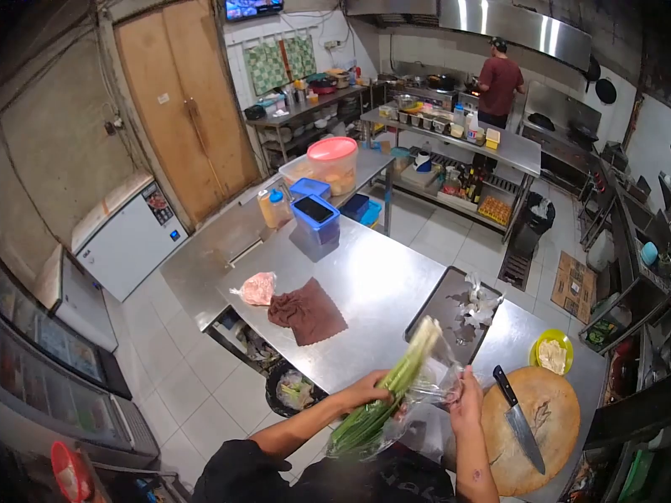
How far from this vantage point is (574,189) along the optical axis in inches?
70.17

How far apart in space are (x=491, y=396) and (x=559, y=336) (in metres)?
0.377

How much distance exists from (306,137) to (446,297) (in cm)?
224.8

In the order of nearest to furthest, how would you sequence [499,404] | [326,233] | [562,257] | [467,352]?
[499,404]
[467,352]
[326,233]
[562,257]

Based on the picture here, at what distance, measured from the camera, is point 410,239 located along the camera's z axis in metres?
2.023

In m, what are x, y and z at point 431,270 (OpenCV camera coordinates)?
(0.349, 0.069, 0.889)

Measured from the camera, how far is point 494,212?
5.711ft

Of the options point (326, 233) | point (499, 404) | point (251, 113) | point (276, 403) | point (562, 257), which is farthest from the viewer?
point (251, 113)

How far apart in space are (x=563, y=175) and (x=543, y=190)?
453mm

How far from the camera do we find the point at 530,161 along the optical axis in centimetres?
129.1

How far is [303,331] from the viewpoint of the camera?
0.765m

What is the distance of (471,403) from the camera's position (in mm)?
379

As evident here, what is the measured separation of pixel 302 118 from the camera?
239.0 centimetres

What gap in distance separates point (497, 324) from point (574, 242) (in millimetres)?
1865

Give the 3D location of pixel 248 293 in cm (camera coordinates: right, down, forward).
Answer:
(-30.1, 14.5, 85.3)

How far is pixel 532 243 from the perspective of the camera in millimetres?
1549

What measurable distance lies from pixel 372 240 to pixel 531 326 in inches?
27.01

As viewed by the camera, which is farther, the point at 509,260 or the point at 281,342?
the point at 509,260

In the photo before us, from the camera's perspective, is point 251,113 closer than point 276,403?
No

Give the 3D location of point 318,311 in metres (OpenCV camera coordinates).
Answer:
(-0.054, 0.188, 0.796)

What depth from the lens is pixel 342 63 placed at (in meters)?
2.294

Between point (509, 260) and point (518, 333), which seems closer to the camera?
point (518, 333)

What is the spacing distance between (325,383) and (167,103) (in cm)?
207.4
